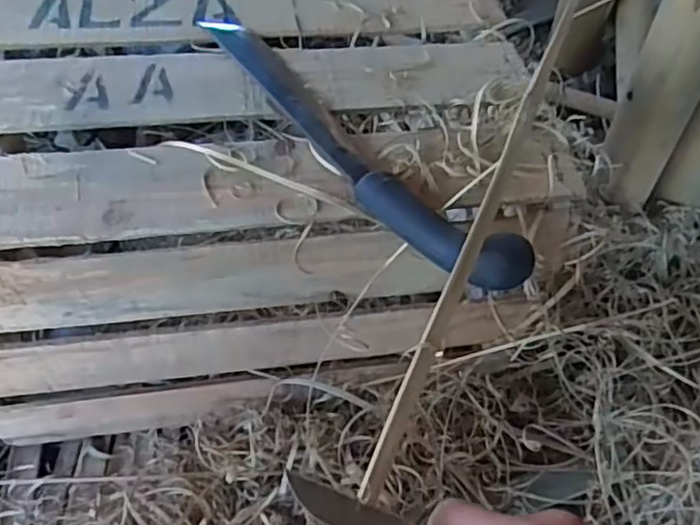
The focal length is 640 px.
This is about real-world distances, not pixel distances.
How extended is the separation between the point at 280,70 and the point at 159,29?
13.9cm

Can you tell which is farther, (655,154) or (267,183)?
(655,154)

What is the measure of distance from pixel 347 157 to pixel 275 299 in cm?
14.1

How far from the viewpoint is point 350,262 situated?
54.1 cm

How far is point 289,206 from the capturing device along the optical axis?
507mm

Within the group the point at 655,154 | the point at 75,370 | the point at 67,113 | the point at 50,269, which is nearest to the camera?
the point at 50,269

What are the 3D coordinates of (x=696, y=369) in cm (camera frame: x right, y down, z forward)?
(38.5, 12.0, 71.6)

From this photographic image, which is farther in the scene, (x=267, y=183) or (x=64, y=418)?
(x=64, y=418)

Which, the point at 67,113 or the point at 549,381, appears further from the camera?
the point at 549,381

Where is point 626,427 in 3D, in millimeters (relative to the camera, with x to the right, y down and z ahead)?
(299, 179, 691)

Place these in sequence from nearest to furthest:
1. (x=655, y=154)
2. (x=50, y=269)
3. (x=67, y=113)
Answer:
(x=50, y=269)
(x=67, y=113)
(x=655, y=154)

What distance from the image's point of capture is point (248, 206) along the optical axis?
50.5cm

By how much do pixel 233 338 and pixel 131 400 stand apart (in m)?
0.18

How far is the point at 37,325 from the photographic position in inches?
21.46

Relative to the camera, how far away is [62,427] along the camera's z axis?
690 millimetres

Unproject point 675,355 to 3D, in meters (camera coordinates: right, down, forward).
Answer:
(0.370, 0.107, 0.730)

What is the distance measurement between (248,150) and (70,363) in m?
0.27

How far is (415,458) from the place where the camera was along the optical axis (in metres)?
0.67

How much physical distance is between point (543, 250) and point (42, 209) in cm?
41.2

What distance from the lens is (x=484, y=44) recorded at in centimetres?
64.8

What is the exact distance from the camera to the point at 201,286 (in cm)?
53.7

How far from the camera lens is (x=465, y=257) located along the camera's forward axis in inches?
12.19

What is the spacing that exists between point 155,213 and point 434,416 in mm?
363
